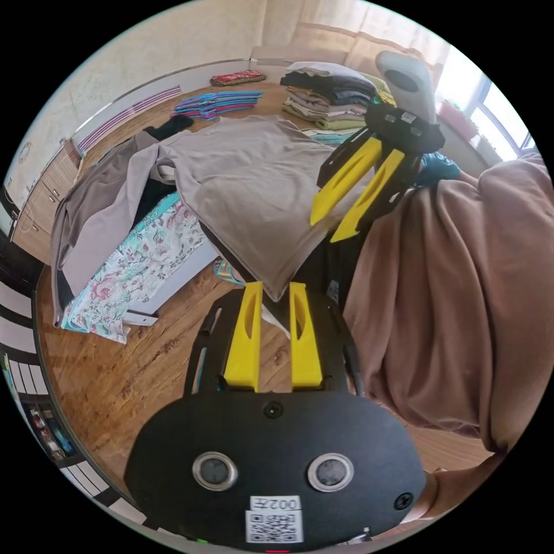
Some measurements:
For the spot at pixel (185, 274) and the spot at pixel (413, 352), which is farther from the camera? Answer in JSON.
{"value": "spot at pixel (185, 274)"}
Determine the distance from the spot at pixel (255, 144) to the spot at pixel (255, 243). Use millimetres. Answer in JSON.
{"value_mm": 390}
What is the direct line distance between the spot at pixel (300, 345) and the spot at pixel (164, 383), in millimetres? Answer in JSON.
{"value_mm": 980}
The spot at pixel (413, 352) and the spot at pixel (146, 331): distance, in millimetres? Answer in JSON.
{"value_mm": 1071}
Tell me the distance from the viewpoint to the spot at pixel (146, 331). Use millimetres. Answer in JSON.
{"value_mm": 703}
How much distance separates the camera from the spot at pixel (255, 144), in millimetres? Answer in JSON.
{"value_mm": 377}
How far does the camera sit from the spot at pixel (255, 243), in millimetres? Answer in JSON.
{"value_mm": 214}
In terms of distance from the camera, by what margin does the spot at pixel (164, 383) exceed the spot at pixel (300, 345), in millimetres? Answer in JSON.
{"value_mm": 559}
